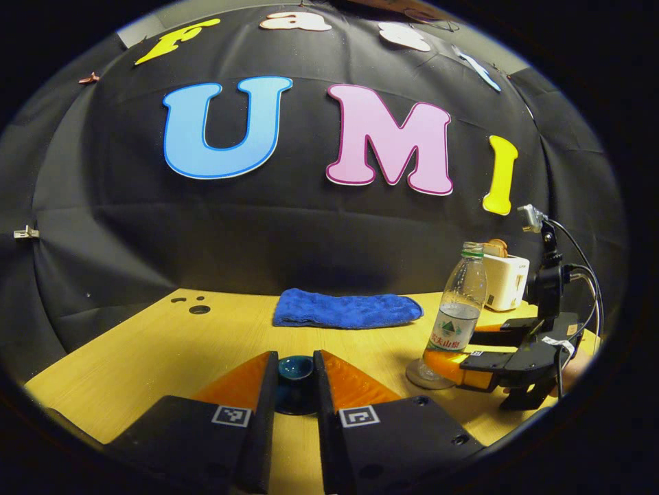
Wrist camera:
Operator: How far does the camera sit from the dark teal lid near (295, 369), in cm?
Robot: 11.9
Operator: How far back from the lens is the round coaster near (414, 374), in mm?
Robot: 269
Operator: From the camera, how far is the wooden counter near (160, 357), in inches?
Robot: 9.6
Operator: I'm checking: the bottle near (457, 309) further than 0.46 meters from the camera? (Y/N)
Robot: N.
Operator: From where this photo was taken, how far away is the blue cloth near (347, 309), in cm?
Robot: 52.9
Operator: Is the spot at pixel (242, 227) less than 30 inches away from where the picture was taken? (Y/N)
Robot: Y.
